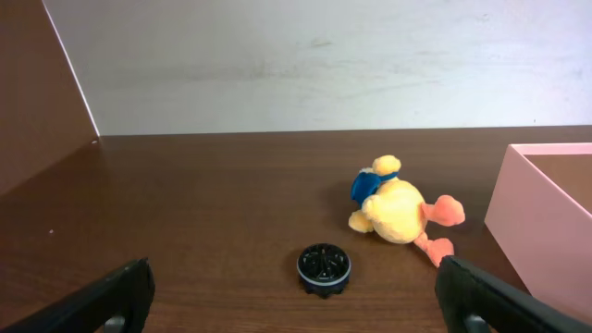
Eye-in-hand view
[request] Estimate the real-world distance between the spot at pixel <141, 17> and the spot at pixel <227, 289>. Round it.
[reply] 52 cm
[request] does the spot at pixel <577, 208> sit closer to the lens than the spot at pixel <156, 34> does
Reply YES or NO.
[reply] YES
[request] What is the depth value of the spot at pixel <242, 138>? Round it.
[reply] 62 cm
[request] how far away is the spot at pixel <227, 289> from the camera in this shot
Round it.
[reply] 30 cm
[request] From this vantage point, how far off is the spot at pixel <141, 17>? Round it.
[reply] 55 cm
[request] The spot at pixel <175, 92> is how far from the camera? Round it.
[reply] 62 cm
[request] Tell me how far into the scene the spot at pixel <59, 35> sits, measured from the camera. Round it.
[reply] 58 cm
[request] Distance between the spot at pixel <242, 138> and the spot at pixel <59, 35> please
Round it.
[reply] 41 cm
